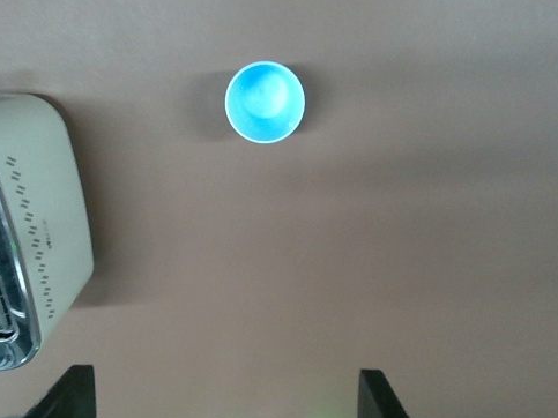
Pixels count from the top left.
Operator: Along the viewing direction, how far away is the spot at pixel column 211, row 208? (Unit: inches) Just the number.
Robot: 22
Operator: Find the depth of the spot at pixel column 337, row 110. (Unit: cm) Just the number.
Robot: 52
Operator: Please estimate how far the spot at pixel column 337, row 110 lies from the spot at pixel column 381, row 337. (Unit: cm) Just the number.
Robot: 33
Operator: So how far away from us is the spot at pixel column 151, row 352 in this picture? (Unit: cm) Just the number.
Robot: 63
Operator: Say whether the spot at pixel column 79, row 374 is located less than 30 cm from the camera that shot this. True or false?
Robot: true
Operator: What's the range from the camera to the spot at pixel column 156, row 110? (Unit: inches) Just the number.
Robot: 20
